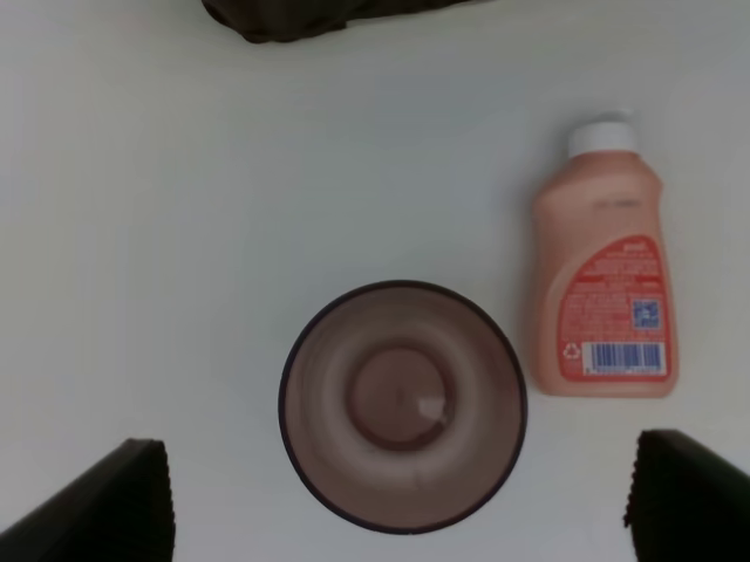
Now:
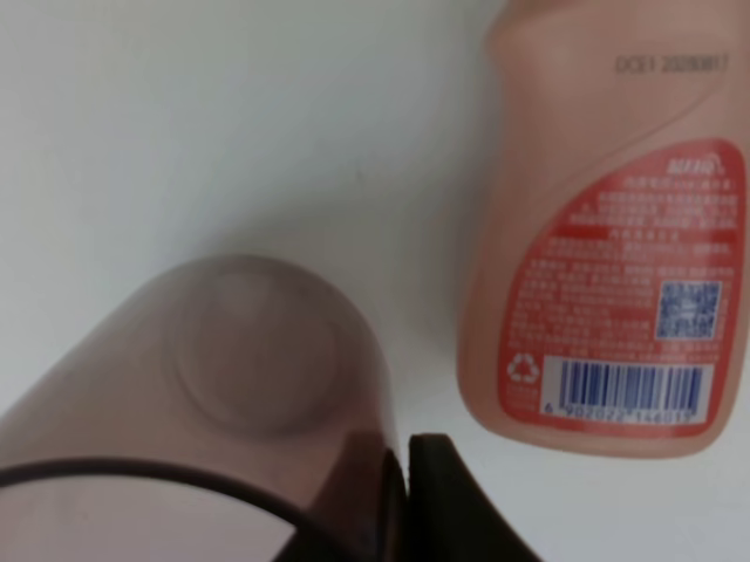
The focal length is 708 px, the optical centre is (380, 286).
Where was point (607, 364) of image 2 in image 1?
[613, 343]
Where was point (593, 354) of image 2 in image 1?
[605, 338]
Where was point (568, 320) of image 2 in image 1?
[590, 322]
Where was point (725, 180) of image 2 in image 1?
[650, 253]
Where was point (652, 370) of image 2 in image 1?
[635, 345]
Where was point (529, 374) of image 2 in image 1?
[575, 353]
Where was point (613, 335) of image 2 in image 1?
[613, 328]
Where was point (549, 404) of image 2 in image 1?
[587, 368]
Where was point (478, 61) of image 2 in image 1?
[520, 220]
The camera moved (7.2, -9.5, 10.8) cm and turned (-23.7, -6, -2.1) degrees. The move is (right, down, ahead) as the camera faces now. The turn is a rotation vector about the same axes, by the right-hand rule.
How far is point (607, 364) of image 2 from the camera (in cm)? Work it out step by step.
Match in image 1: (613, 343)
Lens distortion: small
Corrected for the turn = (613, 343) rotated by (23.7, 6, 2.1) degrees = (718, 48)
Parallax in y = 48 - 364 = -316 px
Pixels from centre = 48 - 286 = -238 px
Depth = (focal length · move down - pixels from centre · move ahead) / parallax = (708 · (-9.5) - (-238) · 10.8) / (-316) = (-6726 - (-2570.4)) / (-316) = -4155.6 / (-316) = 13.2 cm
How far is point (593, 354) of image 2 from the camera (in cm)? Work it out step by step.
Match in image 1: (605, 338)
Lens distortion: small
Corrected for the turn = (605, 338) rotated by (23.7, 6, 2.1) degrees = (710, 42)
Parallax in y = 42 - 354 = -312 px
Pixels from centre = 42 - 286 = -244 px
Depth = (focal length · move down - pixels from centre · move ahead) / parallax = (708 · (-9.5) - (-244) · 10.8) / (-312) = (-6726 - (-2635.2)) / (-312) = -4090.8 / (-312) = 13.1 cm
